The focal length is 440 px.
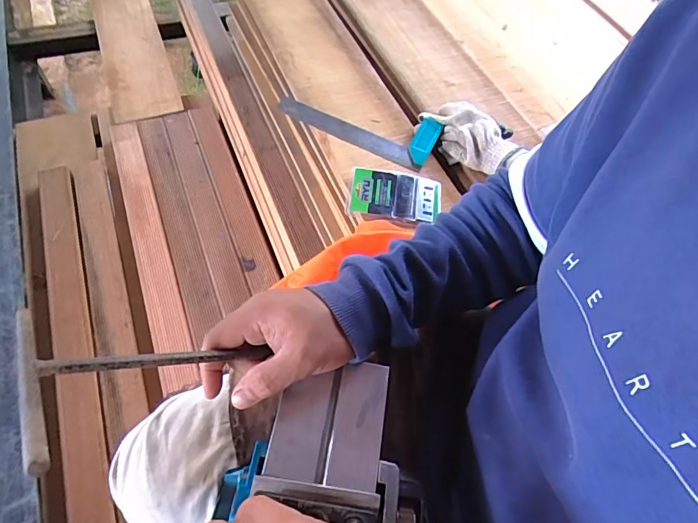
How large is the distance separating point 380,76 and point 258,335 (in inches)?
29.95

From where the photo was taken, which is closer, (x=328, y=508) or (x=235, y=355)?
(x=328, y=508)

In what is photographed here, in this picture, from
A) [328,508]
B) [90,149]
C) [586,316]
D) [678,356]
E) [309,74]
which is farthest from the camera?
[90,149]

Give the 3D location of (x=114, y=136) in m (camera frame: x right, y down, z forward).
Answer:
(-0.657, -0.351, 1.228)

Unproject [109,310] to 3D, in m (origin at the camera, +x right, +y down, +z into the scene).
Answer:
(-0.500, 0.102, 0.915)

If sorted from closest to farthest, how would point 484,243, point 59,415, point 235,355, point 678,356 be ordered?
point 678,356 → point 235,355 → point 484,243 → point 59,415

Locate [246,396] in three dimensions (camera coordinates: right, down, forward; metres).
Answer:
(-0.071, 0.093, 0.301)

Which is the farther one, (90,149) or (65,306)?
(90,149)

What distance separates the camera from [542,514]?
27.3cm

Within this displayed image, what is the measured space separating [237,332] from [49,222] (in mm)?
999

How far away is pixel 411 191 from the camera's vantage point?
73.0cm

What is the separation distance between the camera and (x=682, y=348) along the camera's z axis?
0.198 metres

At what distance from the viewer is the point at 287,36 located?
0.980 meters

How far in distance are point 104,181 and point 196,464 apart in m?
1.023

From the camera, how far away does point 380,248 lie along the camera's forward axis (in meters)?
0.619

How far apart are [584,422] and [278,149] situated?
0.891 m

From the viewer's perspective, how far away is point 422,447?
1.254ft

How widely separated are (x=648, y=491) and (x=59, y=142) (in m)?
1.501

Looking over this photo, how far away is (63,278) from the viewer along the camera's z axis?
3.189 feet

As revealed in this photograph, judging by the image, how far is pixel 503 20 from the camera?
1160 millimetres

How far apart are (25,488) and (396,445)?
26.07 inches

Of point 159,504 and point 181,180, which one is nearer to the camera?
point 159,504

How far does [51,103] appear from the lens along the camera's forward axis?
2253 millimetres
